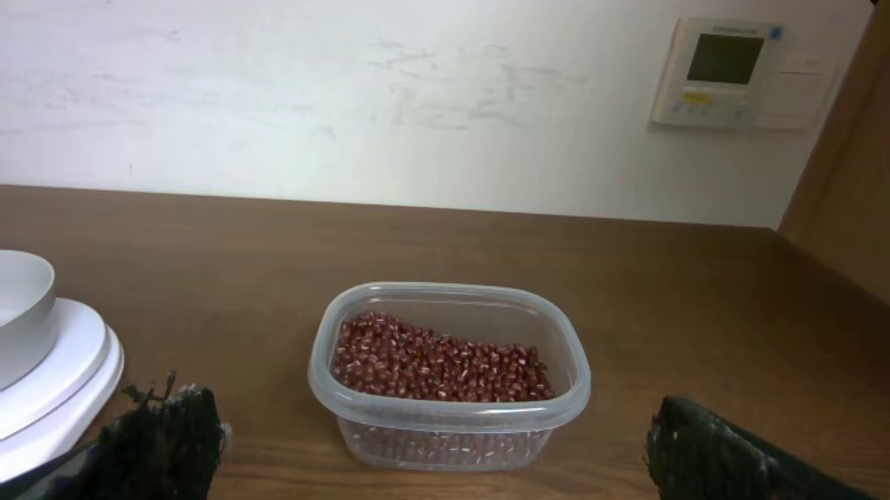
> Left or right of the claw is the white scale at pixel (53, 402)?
left
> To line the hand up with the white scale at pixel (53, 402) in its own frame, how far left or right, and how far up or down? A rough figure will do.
left: 9 in and down: 5 in
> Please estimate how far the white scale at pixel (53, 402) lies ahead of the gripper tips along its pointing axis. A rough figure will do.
5 in
